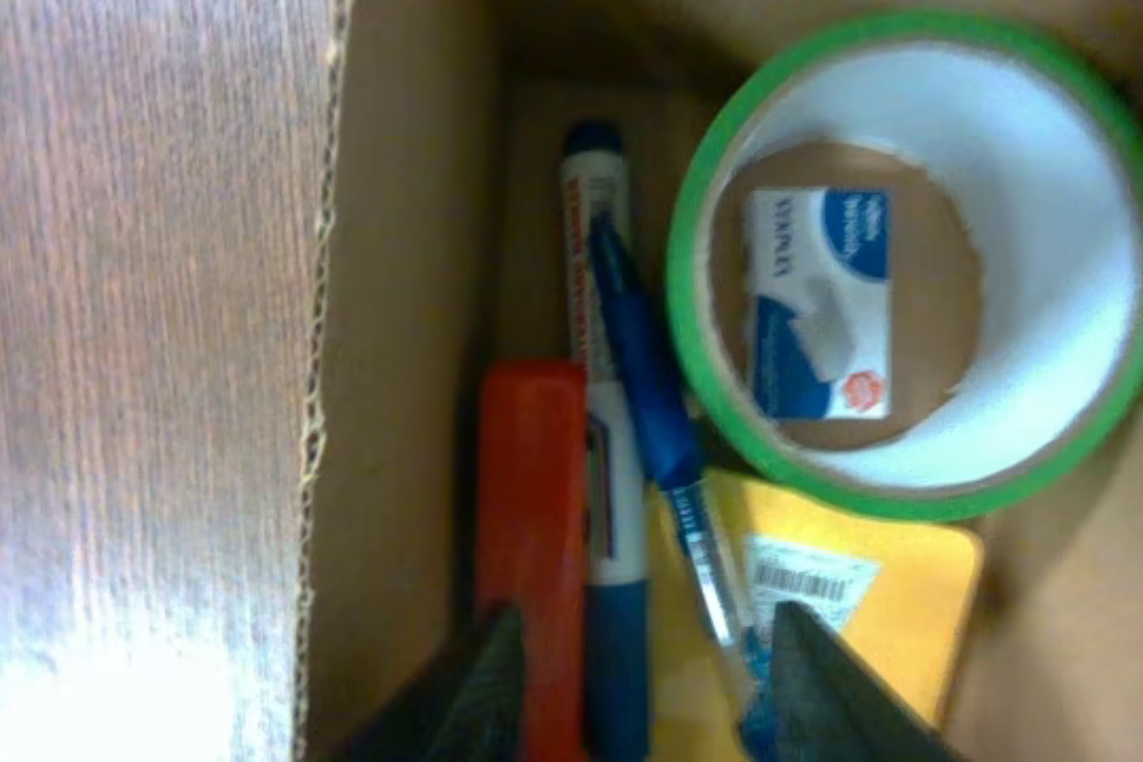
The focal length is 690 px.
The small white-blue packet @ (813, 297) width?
3.2 centimetres
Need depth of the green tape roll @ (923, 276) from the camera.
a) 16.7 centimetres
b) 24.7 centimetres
a
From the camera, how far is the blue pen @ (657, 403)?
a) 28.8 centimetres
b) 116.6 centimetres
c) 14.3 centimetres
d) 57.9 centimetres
c
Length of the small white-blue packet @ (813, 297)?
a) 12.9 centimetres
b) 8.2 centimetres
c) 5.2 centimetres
c
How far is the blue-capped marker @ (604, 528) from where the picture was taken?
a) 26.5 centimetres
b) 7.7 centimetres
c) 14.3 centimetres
c
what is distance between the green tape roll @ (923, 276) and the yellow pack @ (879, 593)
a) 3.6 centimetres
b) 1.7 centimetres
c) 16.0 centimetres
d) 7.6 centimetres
d
